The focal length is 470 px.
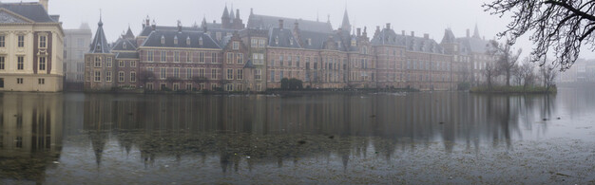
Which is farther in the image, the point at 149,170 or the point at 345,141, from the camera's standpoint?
the point at 345,141

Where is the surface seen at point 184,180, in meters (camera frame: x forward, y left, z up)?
(8.73, 2.08, -1.63)

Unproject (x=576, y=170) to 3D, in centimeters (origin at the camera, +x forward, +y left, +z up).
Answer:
(989, -584, -163)

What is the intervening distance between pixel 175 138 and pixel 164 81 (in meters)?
57.5

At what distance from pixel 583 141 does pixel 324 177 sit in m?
9.72

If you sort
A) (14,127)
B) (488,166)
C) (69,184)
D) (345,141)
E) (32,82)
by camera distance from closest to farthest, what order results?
(69,184) < (488,166) < (345,141) < (14,127) < (32,82)

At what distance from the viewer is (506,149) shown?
12841mm

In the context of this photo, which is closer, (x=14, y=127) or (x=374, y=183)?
(x=374, y=183)

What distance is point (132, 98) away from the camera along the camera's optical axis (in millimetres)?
45939

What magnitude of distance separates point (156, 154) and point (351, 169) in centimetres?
497

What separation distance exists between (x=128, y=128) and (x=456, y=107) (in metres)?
23.4

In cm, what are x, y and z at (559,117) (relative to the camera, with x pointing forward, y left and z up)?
(2402, -1332, -126)

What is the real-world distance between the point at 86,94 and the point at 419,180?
53207 mm

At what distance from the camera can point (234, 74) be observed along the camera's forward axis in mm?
72866

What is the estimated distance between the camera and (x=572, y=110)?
2958 centimetres

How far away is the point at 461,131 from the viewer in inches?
688

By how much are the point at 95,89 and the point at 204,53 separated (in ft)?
53.8

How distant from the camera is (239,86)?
7293cm

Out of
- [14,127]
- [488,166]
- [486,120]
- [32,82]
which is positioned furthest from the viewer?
[32,82]

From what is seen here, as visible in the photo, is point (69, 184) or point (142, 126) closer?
point (69, 184)

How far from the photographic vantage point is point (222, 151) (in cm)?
1229

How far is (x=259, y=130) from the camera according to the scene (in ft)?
57.3

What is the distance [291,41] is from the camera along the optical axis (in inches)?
3131
